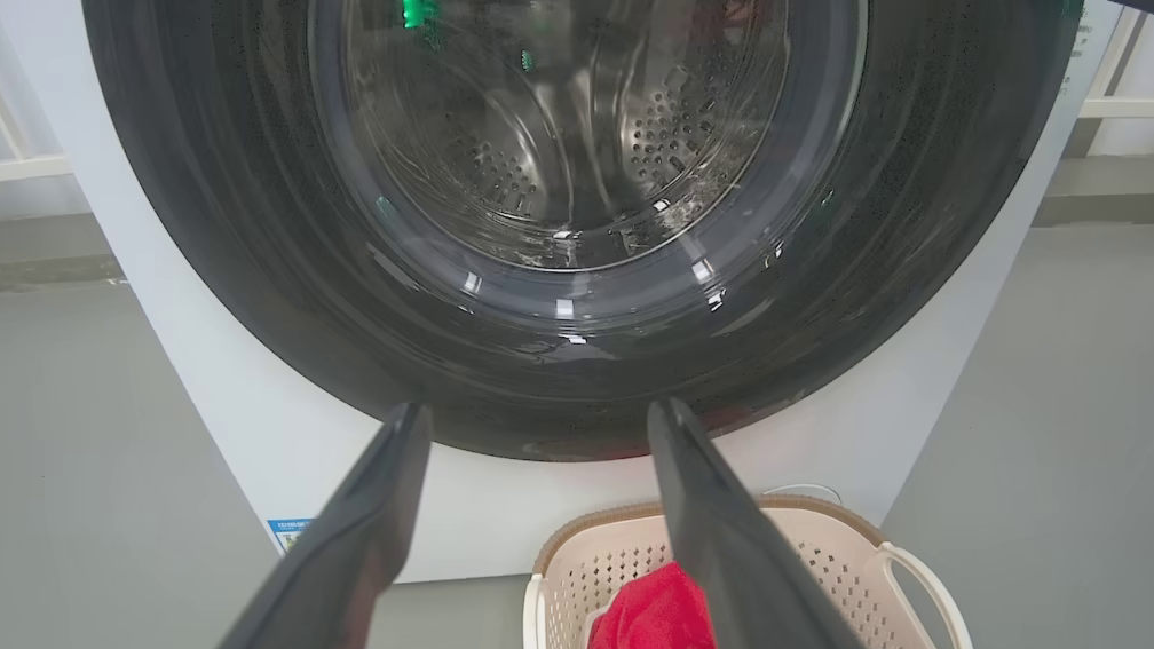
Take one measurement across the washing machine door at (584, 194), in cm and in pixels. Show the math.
Physical span ≈ 48.6 cm
Opposite edges: (147, 194), (1011, 194)
Apparent span = 1011 − 147 = 864 px
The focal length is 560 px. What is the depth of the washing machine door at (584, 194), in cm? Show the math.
Depth = focal length × physical span / apparent span = 560 × 48.6 / 864 = 31.5 cm
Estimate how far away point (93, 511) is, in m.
0.73
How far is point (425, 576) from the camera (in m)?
0.59
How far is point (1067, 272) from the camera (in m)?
1.10
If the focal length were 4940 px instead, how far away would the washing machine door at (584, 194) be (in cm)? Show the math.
Depth = focal length × physical span / apparent span = 4940 × 48.6 / 864 = 277.9 cm
